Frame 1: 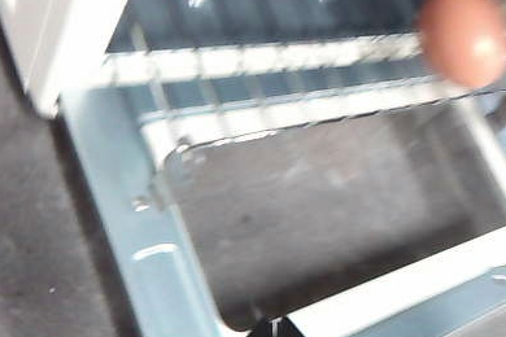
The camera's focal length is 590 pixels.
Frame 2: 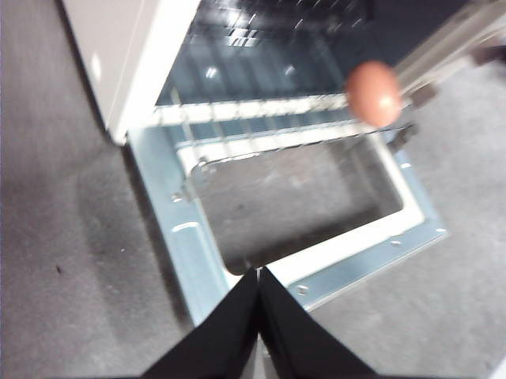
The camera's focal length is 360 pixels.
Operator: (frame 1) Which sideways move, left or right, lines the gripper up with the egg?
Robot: right
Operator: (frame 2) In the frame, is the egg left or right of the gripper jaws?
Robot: right
